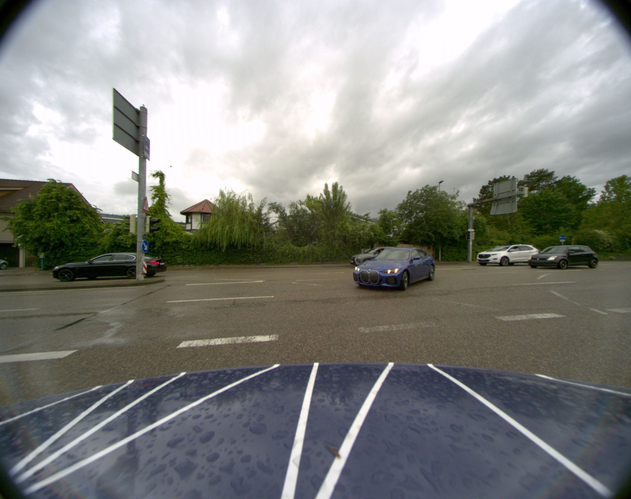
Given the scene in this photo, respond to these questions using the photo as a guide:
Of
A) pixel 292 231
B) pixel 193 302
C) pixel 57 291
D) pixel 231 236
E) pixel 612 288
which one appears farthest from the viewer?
pixel 292 231

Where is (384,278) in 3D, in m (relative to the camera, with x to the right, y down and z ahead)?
(2.36, 0.92, 7.77)

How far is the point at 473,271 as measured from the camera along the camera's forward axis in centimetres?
1292

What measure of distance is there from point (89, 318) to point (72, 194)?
23.0 metres

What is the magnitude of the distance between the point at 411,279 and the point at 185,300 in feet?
25.5

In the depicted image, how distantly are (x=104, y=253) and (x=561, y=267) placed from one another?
34.8 metres

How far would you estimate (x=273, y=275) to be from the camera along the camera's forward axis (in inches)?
534

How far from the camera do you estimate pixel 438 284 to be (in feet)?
29.6

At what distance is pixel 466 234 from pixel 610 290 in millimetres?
17245

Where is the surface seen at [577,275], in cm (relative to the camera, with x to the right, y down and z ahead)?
(1248, 111, 1061)

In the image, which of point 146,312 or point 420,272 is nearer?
point 146,312

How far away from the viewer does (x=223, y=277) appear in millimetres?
13041

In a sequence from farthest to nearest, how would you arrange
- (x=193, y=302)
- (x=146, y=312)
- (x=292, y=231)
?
(x=292, y=231) > (x=193, y=302) > (x=146, y=312)

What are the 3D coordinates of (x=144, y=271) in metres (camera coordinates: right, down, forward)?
(-7.88, 0.89, 10.11)

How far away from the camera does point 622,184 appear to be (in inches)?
1186

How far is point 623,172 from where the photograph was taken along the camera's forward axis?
99.1ft

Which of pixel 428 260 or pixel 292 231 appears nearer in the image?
pixel 428 260

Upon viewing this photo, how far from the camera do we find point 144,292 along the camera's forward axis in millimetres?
8363

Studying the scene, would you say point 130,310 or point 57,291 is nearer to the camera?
point 130,310

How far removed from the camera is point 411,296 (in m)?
7.03

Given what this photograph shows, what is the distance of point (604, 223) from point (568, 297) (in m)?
36.6

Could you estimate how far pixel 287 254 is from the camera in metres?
21.7

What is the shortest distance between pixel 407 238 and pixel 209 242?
68.6 ft
